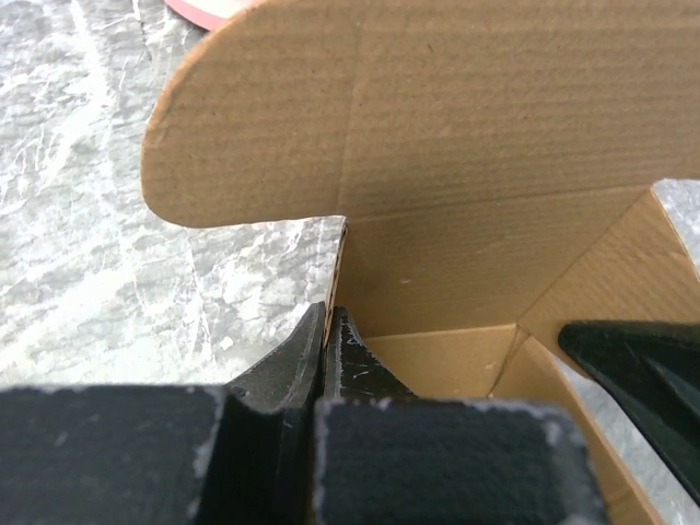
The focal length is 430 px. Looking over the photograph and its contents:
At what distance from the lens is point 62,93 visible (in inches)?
11.05

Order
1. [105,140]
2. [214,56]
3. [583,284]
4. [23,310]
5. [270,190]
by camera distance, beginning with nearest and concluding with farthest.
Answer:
1. [214,56]
2. [270,190]
3. [583,284]
4. [23,310]
5. [105,140]

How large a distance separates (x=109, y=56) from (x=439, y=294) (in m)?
0.290

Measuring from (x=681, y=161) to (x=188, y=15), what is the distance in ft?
1.042

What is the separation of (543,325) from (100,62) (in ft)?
1.075

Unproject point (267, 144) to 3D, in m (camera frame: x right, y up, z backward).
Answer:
(-0.017, 0.025, -0.089)

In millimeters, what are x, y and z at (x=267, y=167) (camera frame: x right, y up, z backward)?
(-18, 21, -94)

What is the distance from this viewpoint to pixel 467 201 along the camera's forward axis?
0.119m

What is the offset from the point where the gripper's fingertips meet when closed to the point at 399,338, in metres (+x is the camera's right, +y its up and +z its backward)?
(0.030, -0.017, -0.053)

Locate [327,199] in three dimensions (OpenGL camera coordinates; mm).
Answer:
(-5, 16, -107)

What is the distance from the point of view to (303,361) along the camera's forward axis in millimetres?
94

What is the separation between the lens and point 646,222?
0.138 meters

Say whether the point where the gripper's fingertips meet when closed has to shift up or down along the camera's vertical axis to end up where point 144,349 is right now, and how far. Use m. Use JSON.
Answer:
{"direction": "down", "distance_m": 0.027}

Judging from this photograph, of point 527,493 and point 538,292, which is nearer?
point 527,493

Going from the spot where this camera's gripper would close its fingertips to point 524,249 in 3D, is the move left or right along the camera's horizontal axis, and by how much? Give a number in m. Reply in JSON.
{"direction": "right", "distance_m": 0.067}

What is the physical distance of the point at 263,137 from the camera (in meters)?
0.087

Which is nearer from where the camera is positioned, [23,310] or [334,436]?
[334,436]

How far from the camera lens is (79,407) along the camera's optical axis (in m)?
0.033

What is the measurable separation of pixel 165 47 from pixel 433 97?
0.299m

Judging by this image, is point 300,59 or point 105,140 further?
point 105,140

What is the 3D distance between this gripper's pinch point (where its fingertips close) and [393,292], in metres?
0.027

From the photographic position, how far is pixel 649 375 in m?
0.150

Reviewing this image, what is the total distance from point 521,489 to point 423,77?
0.241 feet

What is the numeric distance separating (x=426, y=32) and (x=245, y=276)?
201 millimetres

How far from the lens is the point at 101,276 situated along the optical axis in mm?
239

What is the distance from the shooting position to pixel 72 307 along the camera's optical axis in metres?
0.229

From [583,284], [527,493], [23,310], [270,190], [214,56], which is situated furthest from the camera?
[23,310]
